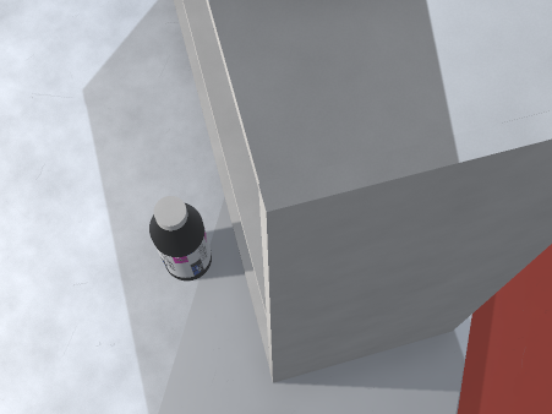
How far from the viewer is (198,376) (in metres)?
0.83

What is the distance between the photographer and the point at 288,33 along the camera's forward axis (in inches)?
13.25

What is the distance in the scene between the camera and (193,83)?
94.7cm

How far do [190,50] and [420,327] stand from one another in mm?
442

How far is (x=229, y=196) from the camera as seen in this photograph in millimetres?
884

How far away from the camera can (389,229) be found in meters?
0.38

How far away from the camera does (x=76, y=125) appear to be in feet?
3.04

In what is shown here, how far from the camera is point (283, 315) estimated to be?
509 mm

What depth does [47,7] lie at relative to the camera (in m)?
0.98

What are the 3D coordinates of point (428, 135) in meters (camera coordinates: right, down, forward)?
(0.064, -0.030, 0.320)

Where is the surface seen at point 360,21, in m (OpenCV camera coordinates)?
(0.038, -0.082, 0.339)

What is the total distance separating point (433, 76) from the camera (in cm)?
32.9

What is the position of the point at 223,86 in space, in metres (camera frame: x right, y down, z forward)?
(-0.043, -0.098, 0.630)
